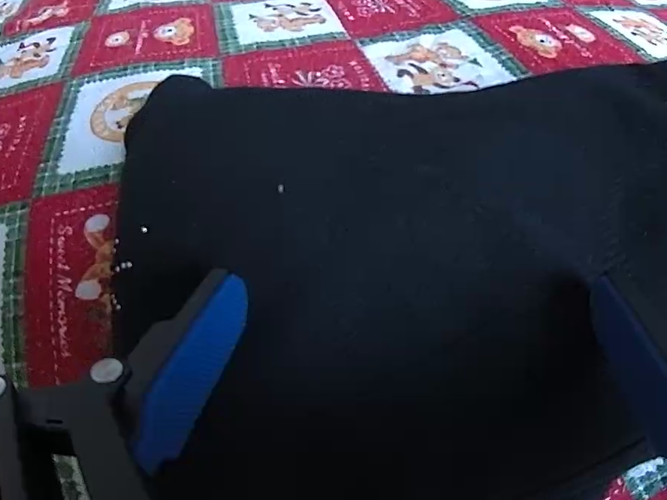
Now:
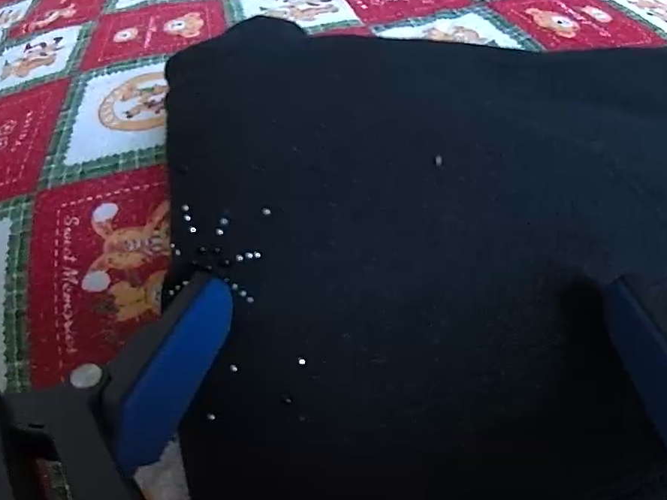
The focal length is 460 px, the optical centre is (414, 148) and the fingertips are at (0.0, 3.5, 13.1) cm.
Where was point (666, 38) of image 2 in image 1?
[648, 59]
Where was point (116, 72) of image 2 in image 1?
[108, 79]
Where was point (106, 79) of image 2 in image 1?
[97, 86]
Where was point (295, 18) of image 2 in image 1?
[283, 28]
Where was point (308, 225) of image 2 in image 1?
[285, 249]
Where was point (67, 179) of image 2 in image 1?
[61, 188]
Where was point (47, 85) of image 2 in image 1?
[40, 89]
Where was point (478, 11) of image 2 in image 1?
[463, 27]
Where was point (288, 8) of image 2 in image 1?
[276, 17]
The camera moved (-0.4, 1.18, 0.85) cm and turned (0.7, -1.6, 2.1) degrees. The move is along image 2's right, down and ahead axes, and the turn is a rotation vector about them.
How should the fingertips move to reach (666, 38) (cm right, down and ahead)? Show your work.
In image 1: (648, 59)
Lens distortion: too large to triangulate
Depth ≈ 27.6 cm
Right of the camera ≈ 17.3 cm
Down from the camera ≈ -7.5 cm
Offset = (right, down, depth) - fingertips = (17.3, -7.5, 27.6) - (0.0, 3.5, 13.1) = (17.3, -11.0, 14.5) cm
Between the fingers? no
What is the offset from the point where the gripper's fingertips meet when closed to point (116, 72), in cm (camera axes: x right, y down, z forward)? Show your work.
In image 1: (108, 79)
Lens distortion: too large to triangulate
Depth ≈ 21.1 cm
Right of the camera ≈ -16.3 cm
Down from the camera ≈ -4.1 cm
Offset = (right, down, depth) - fingertips = (-16.3, -4.1, 21.1) - (0.0, 3.5, 13.1) = (-16.3, -7.6, 8.0) cm
Between the fingers? no
